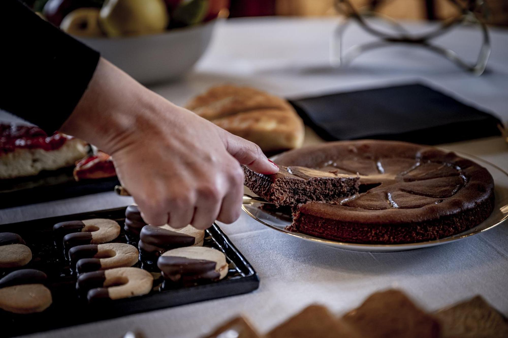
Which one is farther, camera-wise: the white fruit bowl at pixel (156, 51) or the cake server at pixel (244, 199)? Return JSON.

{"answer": "white fruit bowl"}

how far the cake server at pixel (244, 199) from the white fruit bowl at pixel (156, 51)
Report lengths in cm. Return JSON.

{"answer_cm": 43.5}

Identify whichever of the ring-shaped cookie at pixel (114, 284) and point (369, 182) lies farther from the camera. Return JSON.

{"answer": "point (369, 182)"}

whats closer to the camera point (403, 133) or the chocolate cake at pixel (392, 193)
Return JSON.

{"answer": "chocolate cake at pixel (392, 193)"}

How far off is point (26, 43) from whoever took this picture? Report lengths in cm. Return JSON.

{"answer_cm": 63.1}

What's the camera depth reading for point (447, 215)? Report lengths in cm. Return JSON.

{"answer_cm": 68.3}

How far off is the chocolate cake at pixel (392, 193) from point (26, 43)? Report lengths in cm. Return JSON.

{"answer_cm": 36.1}

